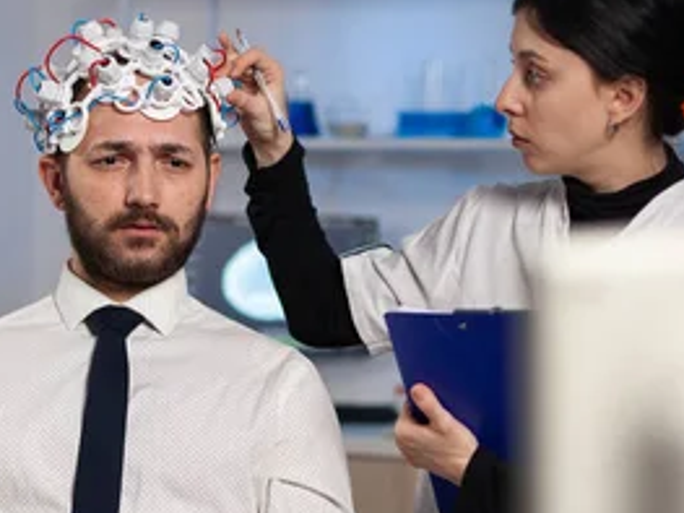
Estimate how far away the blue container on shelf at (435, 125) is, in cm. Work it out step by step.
Edges: (396, 123), (467, 123)
Physical size ≈ 15.7 cm
Size in the image = 467 - 396 = 71 px
Focal length ≈ 1860 px
Distance from the camera = focal length · physical size / size in the image = 1860 · 15.7 / 71 = 411.3 cm
